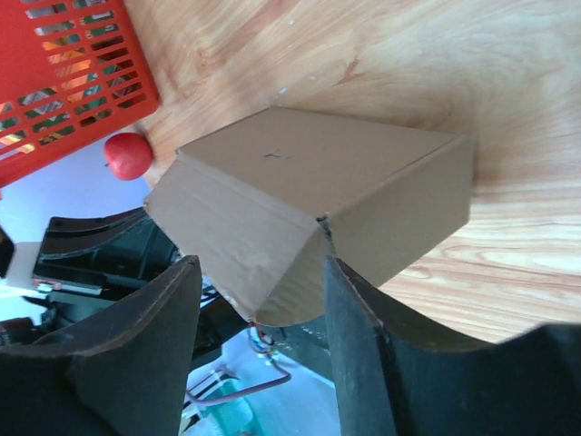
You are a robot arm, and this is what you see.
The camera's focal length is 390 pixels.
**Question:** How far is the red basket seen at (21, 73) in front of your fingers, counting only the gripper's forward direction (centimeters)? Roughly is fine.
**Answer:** 30

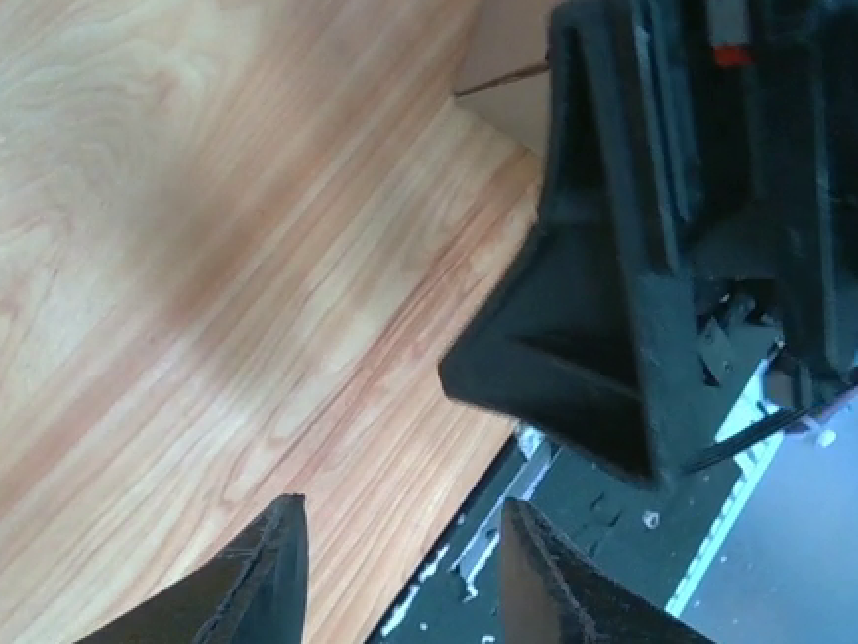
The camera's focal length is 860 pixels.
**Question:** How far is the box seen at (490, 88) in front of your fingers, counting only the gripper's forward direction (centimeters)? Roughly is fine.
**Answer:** 18

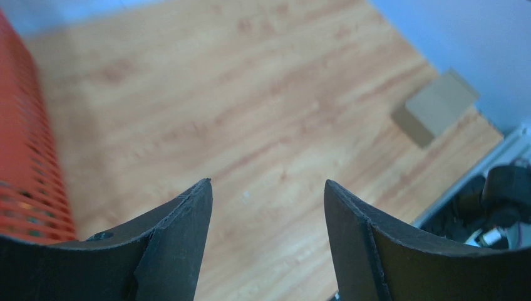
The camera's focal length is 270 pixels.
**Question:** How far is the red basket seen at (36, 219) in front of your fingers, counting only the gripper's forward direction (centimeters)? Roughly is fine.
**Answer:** 5

